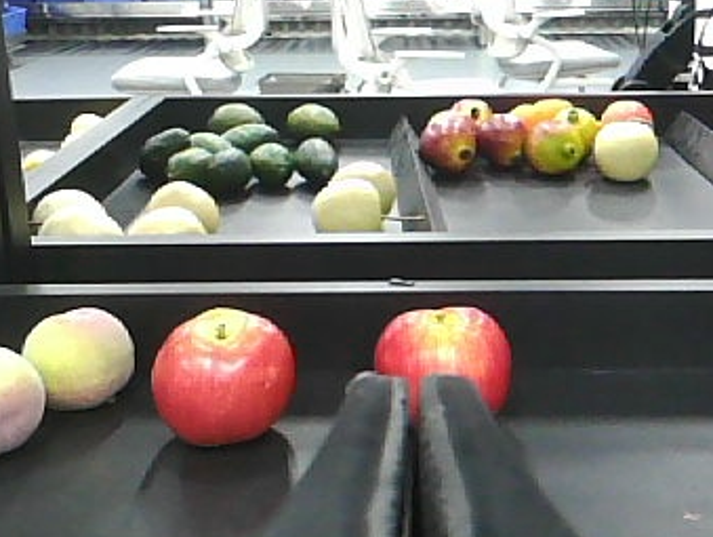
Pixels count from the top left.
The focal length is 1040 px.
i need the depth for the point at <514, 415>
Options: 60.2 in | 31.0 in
31.0 in
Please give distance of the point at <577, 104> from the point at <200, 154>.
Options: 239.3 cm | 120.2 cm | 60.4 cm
60.4 cm
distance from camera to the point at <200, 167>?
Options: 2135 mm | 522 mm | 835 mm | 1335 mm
1335 mm
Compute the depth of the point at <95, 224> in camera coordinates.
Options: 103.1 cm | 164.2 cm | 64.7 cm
103.1 cm
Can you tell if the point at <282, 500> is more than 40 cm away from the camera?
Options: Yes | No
Yes
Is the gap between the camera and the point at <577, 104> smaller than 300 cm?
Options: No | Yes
Yes
